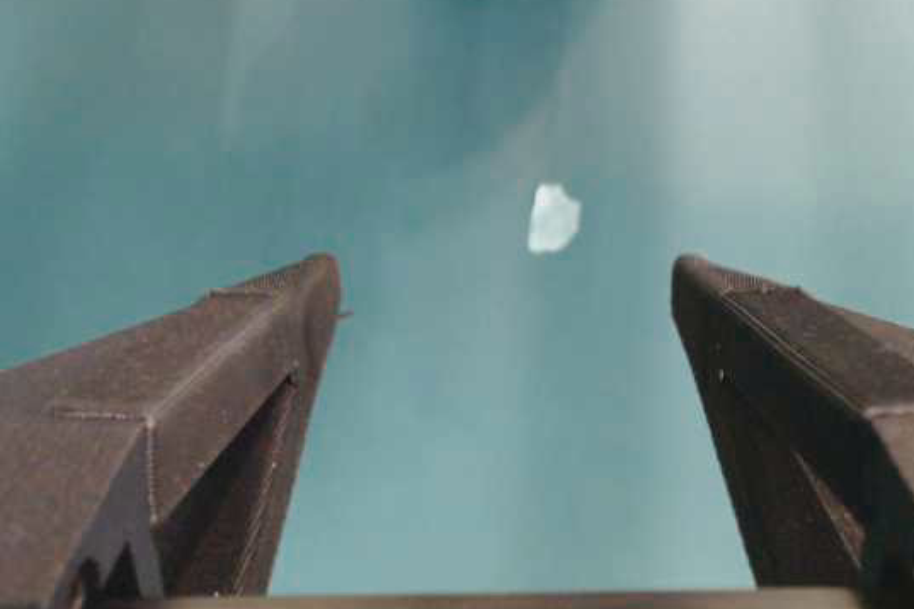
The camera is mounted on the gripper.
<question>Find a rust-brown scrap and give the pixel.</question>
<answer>I don't see a rust-brown scrap.</answer>
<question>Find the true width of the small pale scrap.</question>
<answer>about 1.3 cm</answer>
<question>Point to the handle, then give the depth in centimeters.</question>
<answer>The camera can't see the handle from here.</answer>
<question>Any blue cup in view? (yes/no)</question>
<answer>no</answer>
